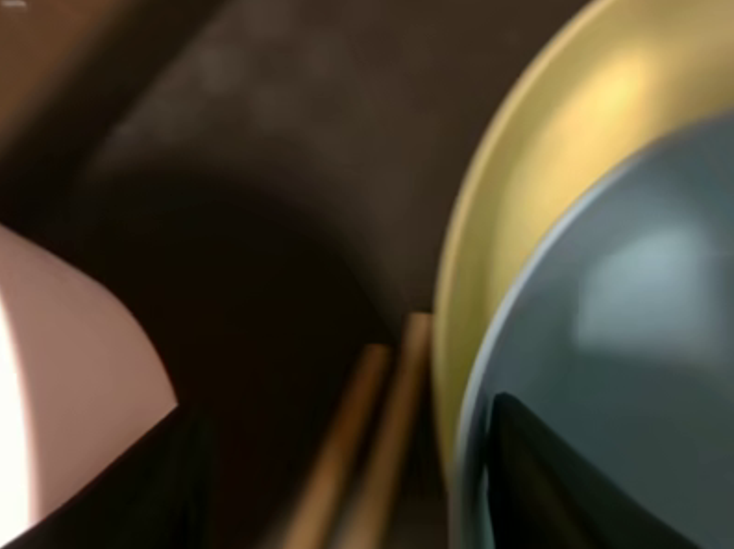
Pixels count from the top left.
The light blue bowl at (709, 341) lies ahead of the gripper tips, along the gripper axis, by 2.0 centimetres.
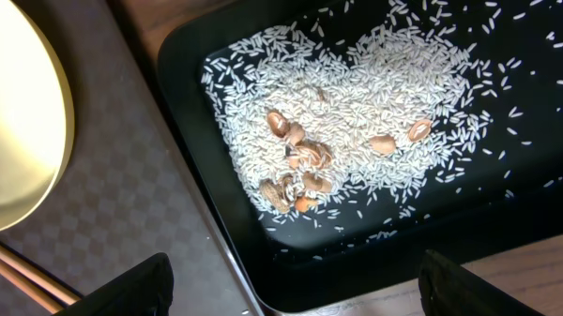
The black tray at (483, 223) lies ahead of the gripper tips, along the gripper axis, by 10.3 centimetres.
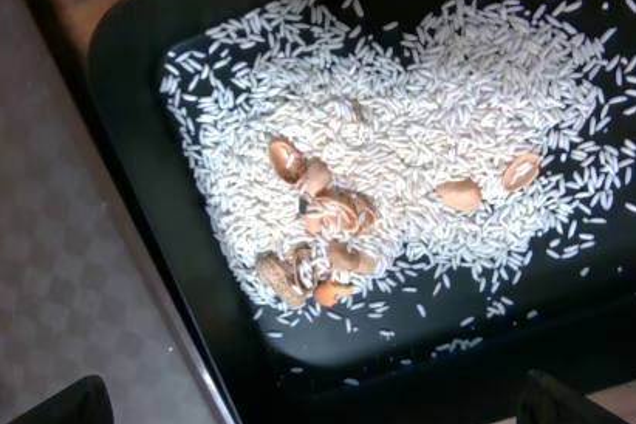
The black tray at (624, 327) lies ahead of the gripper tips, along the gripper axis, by 10.2 centimetres.
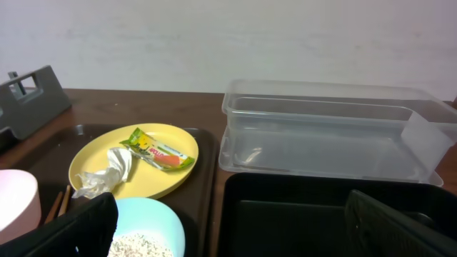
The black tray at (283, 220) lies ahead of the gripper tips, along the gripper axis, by 13.5 centimetres.
